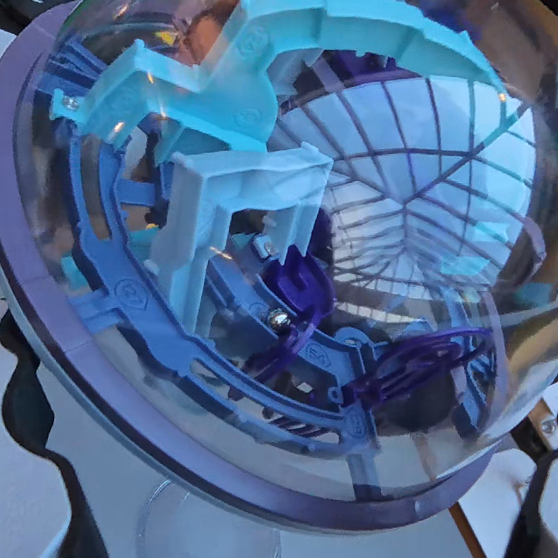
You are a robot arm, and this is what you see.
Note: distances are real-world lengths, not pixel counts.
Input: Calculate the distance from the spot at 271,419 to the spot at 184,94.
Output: 6.6 cm
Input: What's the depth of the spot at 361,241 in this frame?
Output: 10.7 cm
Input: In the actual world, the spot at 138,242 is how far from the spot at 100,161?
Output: 1.8 cm
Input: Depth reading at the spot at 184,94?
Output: 11.0 cm
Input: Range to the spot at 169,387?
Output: 10.2 cm
